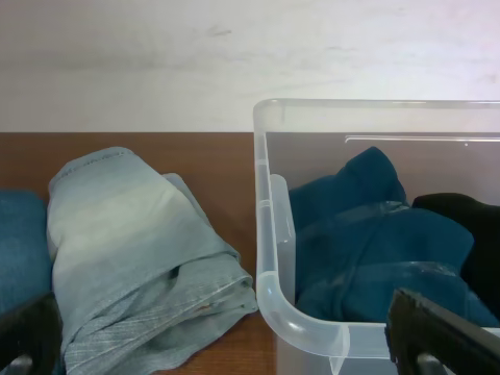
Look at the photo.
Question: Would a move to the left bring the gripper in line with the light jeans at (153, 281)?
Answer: yes

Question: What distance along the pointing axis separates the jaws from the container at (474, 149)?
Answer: 26.8 cm

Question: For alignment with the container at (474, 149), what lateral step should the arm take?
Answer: right by 26.3 cm

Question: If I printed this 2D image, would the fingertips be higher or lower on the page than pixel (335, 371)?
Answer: higher

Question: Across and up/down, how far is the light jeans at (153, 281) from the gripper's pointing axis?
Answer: left by 5.6 cm, down by 10.7 cm

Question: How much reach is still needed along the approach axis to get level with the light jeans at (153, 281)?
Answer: 13.1 cm

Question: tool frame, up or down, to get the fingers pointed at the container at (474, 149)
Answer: down

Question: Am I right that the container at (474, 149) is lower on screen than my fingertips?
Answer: no

